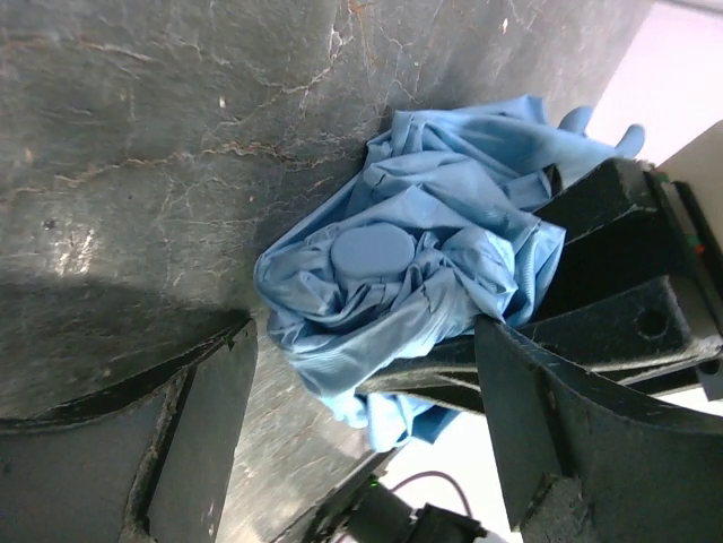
depth of pixel (x=525, y=160) - 19 centimeters
lens-to-pixel (x=87, y=455) distance - 6 centimeters
more remote of pixel (x=562, y=50) and pixel (x=252, y=212) - pixel (x=562, y=50)
pixel (x=233, y=75) depth (from camera) - 10 centimeters
